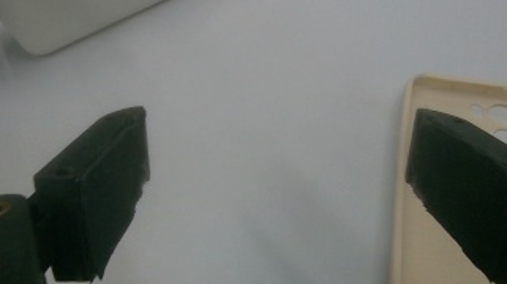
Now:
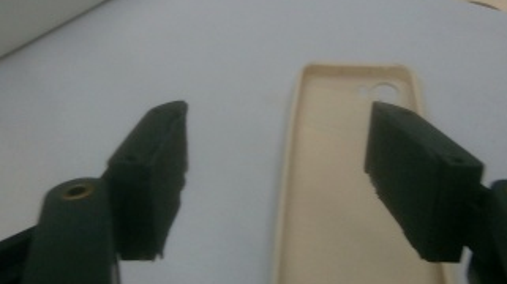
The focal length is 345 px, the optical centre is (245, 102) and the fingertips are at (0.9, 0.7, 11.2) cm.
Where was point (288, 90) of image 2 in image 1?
[393, 100]
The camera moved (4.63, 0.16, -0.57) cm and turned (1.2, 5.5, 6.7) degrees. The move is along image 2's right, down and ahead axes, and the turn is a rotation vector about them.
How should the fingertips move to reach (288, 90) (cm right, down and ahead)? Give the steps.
In image 1: (393, 100)
Lens distortion: small
Without the rotation = (393, 100) rotated by (-1.2, -5.5, -6.7) degrees = (354, 92)
Shift in x = 354 - 288 = 66 px
Pixels from centre = 354 - 245 = 109 px
Depth = (focal length * move right - pixels from centre * move ahead) / shift = (345 * 4.63 - 109 * (-0.57)) / 66 = (1597.35 - (-62.13)) / 66 = 1659.48 / 66 = 25.1 cm
Right of the camera = (x - centre x) * depth / focal length = (288 - 245) * 25.1 / 345 = 3.1 cm
Down from the camera = (y - centre y) * depth / focal length = (90 - 102) * 25.1 / 345 = -0.9 cm
Offset = (right, down, depth) - fingertips = (3.1, -0.9, 25.1) - (0.9, 0.7, 11.2) = (2.2, -1.6, 13.9) cm
Would closing now pinch that exact spot? no
